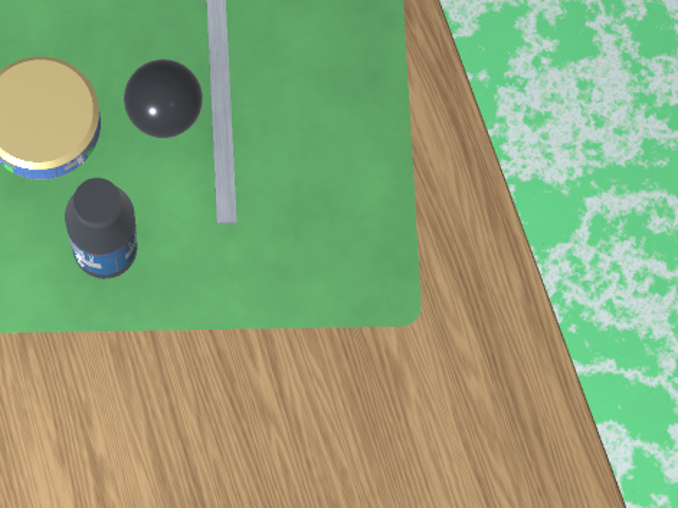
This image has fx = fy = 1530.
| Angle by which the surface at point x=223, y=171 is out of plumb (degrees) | 90 |
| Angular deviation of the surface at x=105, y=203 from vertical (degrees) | 90 |
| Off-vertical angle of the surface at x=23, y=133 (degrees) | 90 |
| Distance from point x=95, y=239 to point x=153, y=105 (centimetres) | 12.5 |
